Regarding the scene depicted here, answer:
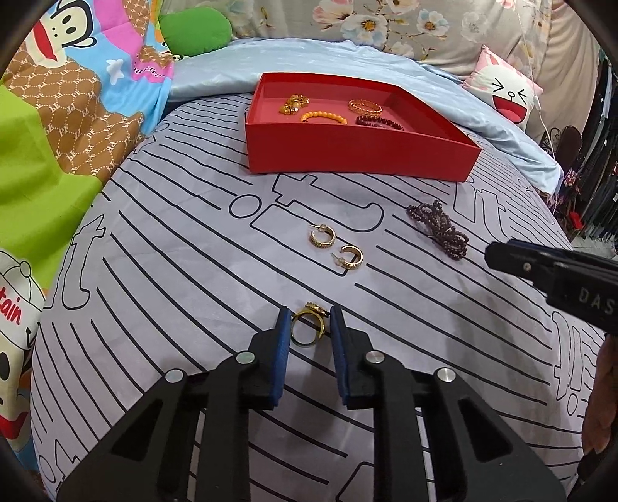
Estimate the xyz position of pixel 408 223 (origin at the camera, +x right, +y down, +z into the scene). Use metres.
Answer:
(0.082, -0.023, 0.185)

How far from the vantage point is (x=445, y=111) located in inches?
14.80

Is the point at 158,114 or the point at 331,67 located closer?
the point at 158,114

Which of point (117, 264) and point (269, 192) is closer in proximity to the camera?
point (117, 264)

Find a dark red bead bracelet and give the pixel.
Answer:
(381,122)

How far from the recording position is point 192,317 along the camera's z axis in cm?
12.5

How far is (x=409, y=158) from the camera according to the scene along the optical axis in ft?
0.67

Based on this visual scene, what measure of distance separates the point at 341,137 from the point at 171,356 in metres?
0.20

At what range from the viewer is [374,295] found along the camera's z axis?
14.4cm

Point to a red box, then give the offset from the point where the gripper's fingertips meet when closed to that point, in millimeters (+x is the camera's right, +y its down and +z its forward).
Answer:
[347,154], offset (35, -121, 67)

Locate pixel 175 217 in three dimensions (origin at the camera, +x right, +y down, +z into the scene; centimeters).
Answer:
(-10.7, -2.7, 16.8)

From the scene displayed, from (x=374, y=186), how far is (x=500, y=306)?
0.15 metres

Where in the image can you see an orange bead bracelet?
[322,115]

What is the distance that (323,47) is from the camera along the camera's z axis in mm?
697

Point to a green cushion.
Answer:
[192,30]

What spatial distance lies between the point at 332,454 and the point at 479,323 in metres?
0.13

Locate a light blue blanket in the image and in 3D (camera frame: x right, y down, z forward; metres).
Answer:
[216,69], at (-0.190, -0.374, 0.357)

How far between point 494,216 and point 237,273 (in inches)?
10.71

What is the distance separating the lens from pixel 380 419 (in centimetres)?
5.2

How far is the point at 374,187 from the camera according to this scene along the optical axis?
0.21 meters

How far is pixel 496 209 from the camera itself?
0.22 meters

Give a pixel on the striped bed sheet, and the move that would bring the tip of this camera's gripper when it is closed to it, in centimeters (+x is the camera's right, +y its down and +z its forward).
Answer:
[192,270], offset (-7.6, -2.2, 1.2)

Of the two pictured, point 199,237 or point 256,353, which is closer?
point 256,353
